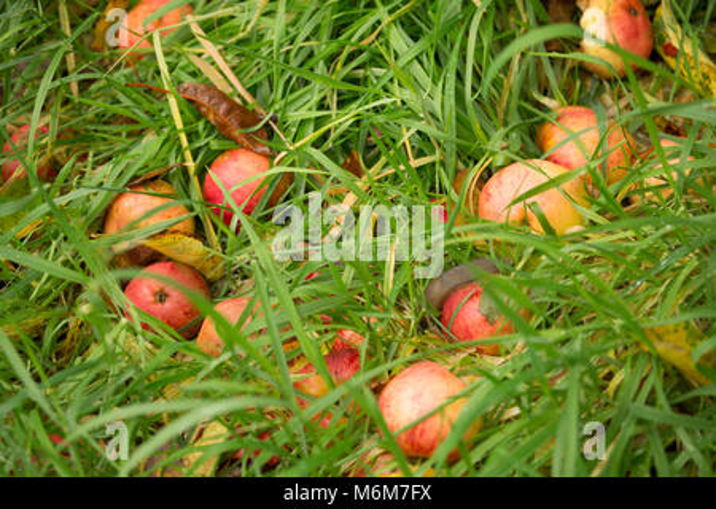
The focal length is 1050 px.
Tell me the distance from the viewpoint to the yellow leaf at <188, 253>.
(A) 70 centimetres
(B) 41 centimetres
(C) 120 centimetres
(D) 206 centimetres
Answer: (A)
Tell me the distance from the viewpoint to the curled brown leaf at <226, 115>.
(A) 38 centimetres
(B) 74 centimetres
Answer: (B)
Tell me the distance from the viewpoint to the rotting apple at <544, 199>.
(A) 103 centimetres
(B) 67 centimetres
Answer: (B)
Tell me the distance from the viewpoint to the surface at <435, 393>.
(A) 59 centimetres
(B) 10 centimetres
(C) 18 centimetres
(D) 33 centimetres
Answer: (A)
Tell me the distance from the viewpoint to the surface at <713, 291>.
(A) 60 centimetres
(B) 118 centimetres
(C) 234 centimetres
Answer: (A)
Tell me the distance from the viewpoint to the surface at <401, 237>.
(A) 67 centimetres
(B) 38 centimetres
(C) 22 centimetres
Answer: (A)
